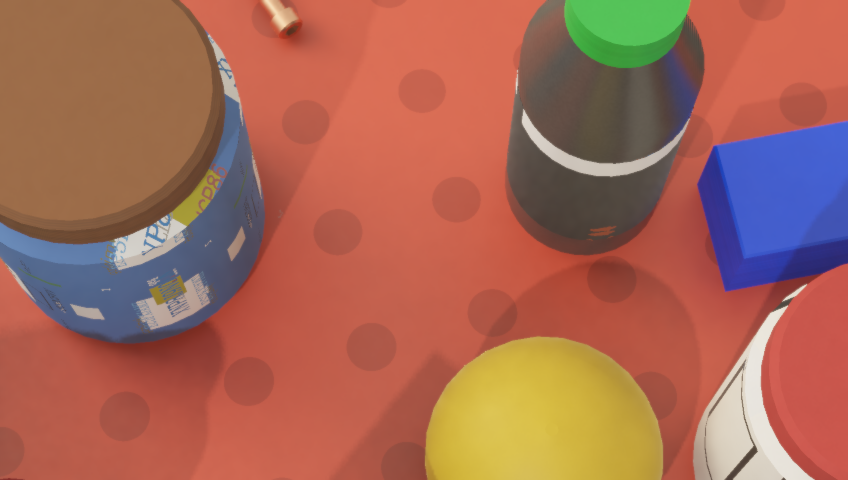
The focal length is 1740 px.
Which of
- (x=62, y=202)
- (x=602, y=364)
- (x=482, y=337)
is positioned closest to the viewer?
(x=62, y=202)

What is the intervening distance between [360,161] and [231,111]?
0.09m

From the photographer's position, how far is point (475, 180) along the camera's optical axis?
0.55 metres

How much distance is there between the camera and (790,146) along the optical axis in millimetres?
519

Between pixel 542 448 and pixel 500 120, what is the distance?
0.14 m

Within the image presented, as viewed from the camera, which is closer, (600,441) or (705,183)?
(600,441)

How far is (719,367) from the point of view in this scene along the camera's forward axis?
0.53 metres

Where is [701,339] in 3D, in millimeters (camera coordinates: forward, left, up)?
(535, -85, -31)

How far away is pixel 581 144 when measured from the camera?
1.510ft

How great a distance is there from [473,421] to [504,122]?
0.416 feet

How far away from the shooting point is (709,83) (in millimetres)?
563

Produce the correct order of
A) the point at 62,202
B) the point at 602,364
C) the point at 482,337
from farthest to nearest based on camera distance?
the point at 482,337 → the point at 602,364 → the point at 62,202

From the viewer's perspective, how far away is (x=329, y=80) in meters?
0.56

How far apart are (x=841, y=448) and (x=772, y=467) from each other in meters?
0.03

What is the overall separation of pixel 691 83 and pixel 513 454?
4.24 inches

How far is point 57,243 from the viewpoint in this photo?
0.45 m

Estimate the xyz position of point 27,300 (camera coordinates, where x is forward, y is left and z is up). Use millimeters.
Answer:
(539, 123, -19)

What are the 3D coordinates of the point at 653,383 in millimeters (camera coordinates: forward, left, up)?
(531, -70, -44)

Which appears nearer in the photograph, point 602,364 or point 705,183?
point 602,364

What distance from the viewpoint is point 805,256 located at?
51.9 centimetres

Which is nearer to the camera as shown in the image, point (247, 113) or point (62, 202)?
point (62, 202)

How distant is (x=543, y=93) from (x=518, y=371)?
0.07 m

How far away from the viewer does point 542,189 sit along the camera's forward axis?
0.50 m
